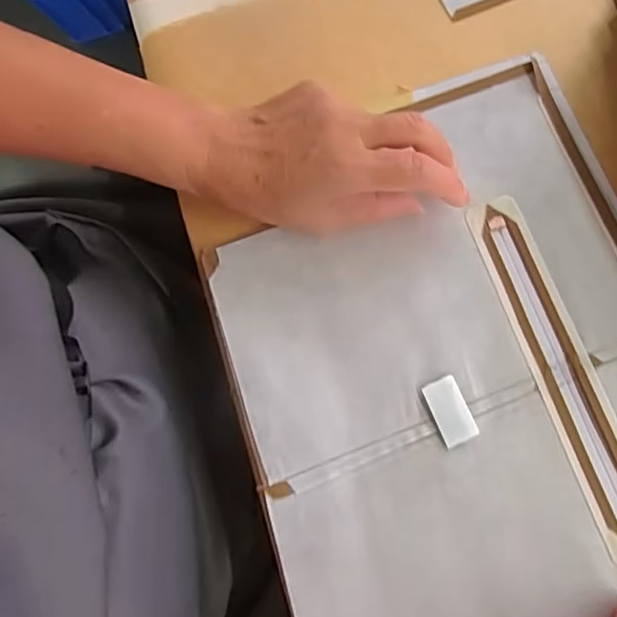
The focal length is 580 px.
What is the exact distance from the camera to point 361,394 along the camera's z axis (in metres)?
0.335

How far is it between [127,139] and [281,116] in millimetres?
83

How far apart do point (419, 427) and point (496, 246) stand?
111 mm

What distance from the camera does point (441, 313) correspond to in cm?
33.4

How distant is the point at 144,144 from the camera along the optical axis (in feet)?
1.042

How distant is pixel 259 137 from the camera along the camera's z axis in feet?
1.027

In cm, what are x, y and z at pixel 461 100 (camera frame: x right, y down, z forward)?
(9.8, -13.4, 34.3)

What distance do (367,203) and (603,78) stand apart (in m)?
0.183

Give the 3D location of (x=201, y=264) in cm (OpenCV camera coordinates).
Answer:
(-6.0, -3.0, 35.5)

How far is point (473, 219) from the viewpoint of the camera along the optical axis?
1.097 feet

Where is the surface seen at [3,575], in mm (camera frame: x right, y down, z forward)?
(-101, 85, 240)

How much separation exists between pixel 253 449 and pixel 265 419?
1.6 cm

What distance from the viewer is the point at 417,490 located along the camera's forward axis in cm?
33.0

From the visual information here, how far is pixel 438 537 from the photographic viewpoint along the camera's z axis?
0.328 meters

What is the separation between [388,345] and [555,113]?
0.179 meters

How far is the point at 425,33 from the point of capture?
1.152 feet

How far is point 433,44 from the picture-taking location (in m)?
0.351

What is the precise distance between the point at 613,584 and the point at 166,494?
228mm
